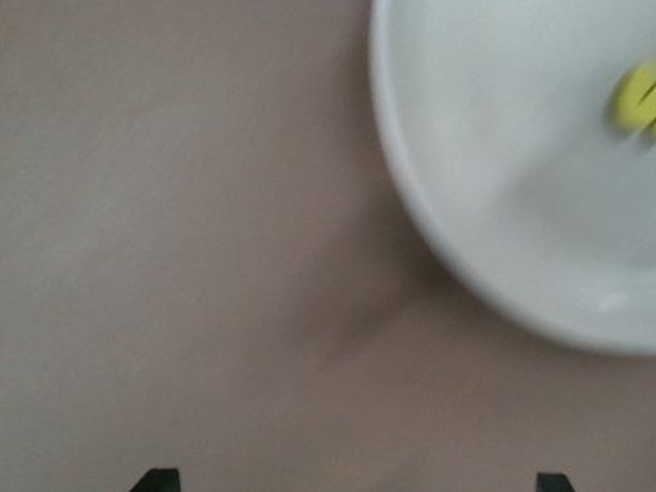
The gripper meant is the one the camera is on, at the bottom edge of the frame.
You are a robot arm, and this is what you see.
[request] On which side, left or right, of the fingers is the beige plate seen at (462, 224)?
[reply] right
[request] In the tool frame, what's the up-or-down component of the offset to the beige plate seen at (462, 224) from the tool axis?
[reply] up: 6.9cm
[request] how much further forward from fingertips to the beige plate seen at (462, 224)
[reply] ~4.8cm
